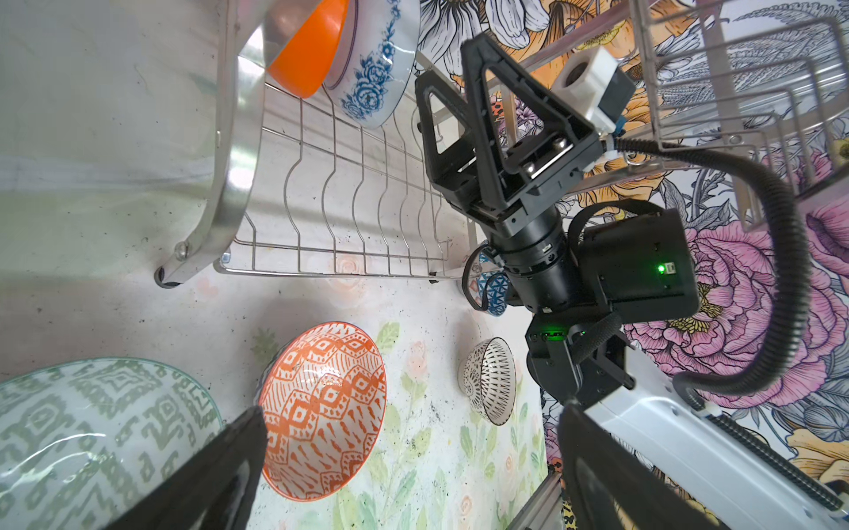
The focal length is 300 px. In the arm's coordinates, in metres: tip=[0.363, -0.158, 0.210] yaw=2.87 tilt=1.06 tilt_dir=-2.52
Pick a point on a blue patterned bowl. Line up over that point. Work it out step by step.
Blue patterned bowl: pixel (493, 289)
Spot straight below the gripper: (207, 383)
Offset right in the image ≈ 0.344 m
Offset up in the image ≈ 0.102 m
Image right, in the arm's axes = (cos(yaw), sin(yaw)) = (cos(2.87), sin(2.87)) = (-0.963, 0.268)
Image up, in the arm's axes = (-sin(yaw), cos(yaw)) = (-0.268, -0.963)
Move = offset right · image right + offset up · image up = 0.344 · (-0.963, 0.268) + 0.102 · (-0.268, -0.963) = (-0.359, -0.006) m
Goal = tip + move = (0.363, -0.158) + (-0.359, -0.006) = (0.004, -0.164) m
Length of the move = √((-0.359)² + (-0.006)²) = 0.359 m
Already lined up (within 0.02 m)? 0.359 ≥ 0.02, so no
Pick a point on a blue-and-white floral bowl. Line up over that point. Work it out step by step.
Blue-and-white floral bowl: pixel (372, 69)
Spot straight below the gripper: (207, 383)
Offset right in the image ≈ 0.040 m
Offset up in the image ≈ 0.217 m
Image right, in the arm's axes = (cos(yaw), sin(yaw)) = (cos(2.87), sin(2.87)) = (-0.963, 0.268)
Image up, in the arm's axes = (-sin(yaw), cos(yaw)) = (-0.268, -0.963)
Move = offset right · image right + offset up · image up = 0.040 · (-0.963, 0.268) + 0.217 · (-0.268, -0.963) = (-0.097, -0.198) m
Goal = tip + move = (0.363, -0.158) + (-0.097, -0.198) = (0.266, -0.356) m
Length of the move = √((-0.097)² + (-0.198)²) = 0.220 m
Already lined up (within 0.02 m)? 0.220 ≥ 0.02, so no
